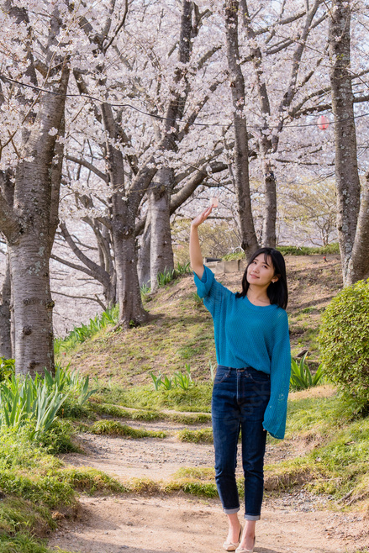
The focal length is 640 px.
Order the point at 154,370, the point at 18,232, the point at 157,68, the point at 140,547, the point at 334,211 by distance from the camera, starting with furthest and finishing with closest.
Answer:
the point at 334,211 > the point at 157,68 > the point at 154,370 > the point at 18,232 > the point at 140,547

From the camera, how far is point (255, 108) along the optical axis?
14.1 meters

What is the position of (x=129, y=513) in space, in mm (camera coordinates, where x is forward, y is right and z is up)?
(4400, -378, -1646)

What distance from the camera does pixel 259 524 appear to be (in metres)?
4.42

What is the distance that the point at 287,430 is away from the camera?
6301 millimetres

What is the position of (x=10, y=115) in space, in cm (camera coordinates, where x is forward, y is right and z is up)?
(700, -191, 177)

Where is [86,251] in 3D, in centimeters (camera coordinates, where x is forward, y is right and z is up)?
(2537, -391, 98)

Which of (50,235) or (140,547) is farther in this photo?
(50,235)

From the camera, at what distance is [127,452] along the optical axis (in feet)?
19.6

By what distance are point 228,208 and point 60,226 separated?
20.7 feet

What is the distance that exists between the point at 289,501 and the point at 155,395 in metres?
3.85

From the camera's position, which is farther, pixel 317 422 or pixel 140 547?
pixel 317 422

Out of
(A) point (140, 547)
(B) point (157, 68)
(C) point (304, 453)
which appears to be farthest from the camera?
(B) point (157, 68)

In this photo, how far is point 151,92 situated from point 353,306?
8.85 metres

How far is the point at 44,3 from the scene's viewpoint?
299 inches

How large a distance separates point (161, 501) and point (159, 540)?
81cm

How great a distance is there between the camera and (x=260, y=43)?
1315cm

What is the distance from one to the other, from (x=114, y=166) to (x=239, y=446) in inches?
249

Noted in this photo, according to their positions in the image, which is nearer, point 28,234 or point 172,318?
point 28,234

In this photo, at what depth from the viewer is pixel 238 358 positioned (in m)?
3.65

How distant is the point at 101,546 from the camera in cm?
380

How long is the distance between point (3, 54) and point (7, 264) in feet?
29.4

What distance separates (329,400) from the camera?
21.0 ft
